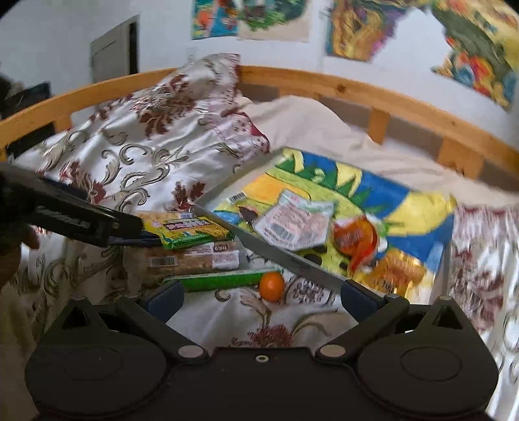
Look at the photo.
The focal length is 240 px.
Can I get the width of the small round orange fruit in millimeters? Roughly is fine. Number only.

29

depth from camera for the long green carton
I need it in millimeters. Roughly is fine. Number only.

262

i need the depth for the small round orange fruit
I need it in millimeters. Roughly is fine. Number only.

254

